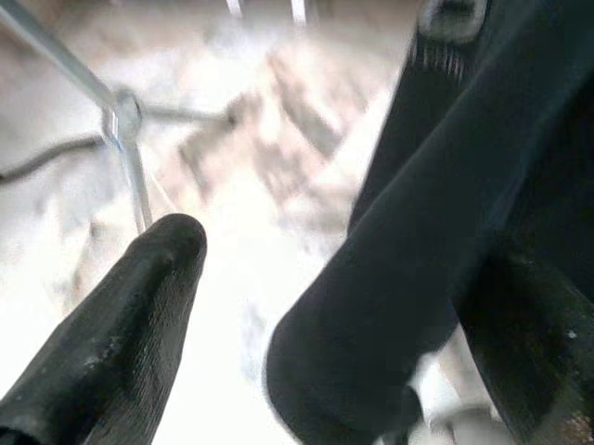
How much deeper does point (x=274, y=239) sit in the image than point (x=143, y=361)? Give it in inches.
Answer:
25.2 inches
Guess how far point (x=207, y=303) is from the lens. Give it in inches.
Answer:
26.5 inches
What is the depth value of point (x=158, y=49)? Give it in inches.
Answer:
35.7 inches
